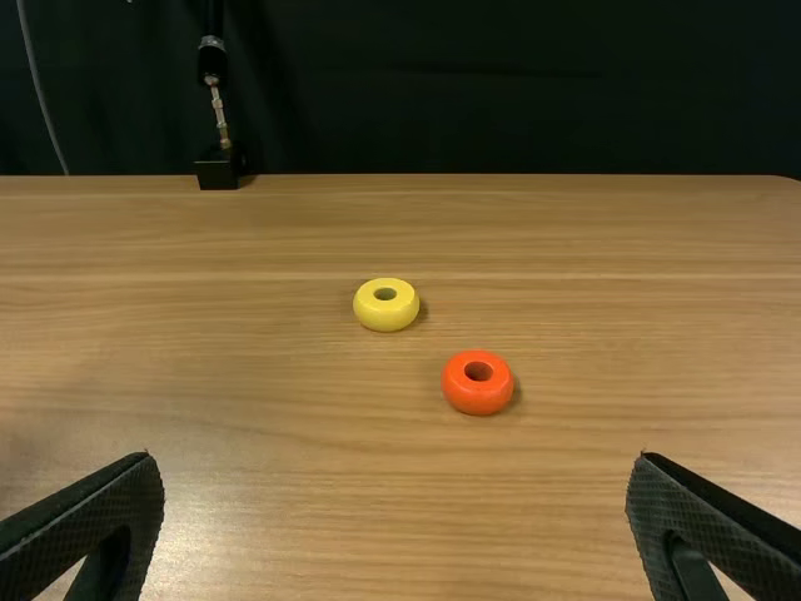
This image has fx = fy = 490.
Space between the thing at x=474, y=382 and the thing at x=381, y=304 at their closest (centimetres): 5.6
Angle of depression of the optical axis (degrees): 36
